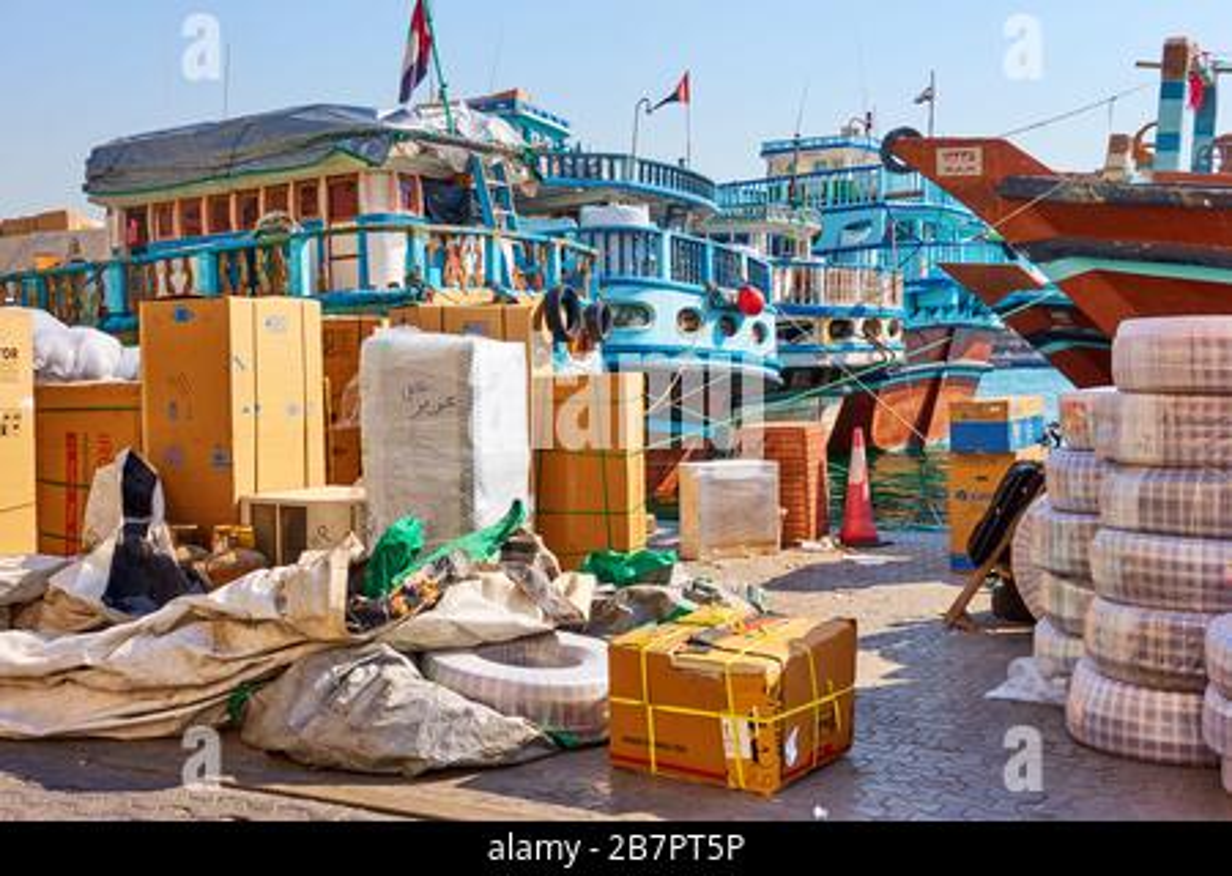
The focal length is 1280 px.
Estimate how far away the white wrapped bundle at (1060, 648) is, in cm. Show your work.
Edge pixels: (1046, 618), (1047, 676)
Real size: about 28.6 cm
Size in the image = sqrt((1047 - 1046)^2 + (676 - 618)^2) = 58 px
Distance from the camera = focal length * real size / size in the image = 1280 * 28.6 / 58 = 631.2 cm
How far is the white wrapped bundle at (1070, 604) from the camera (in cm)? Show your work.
Edge pixels: (1040, 580), (1094, 595)
Real size: about 26.7 cm
Size in the image = sqrt((1094 - 1040)^2 + (595 - 580)^2) = 56 px
Distance from the camera = focal length * real size / size in the image = 1280 * 26.7 / 56 = 610.3 cm
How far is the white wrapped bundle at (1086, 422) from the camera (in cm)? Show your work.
Edge pixels: (1089, 388), (1089, 451)
Real size: about 32.5 cm
Size in the image = 451 - 388 = 63 px
Distance from the camera = focal length * real size / size in the image = 1280 * 32.5 / 63 = 660.3 cm
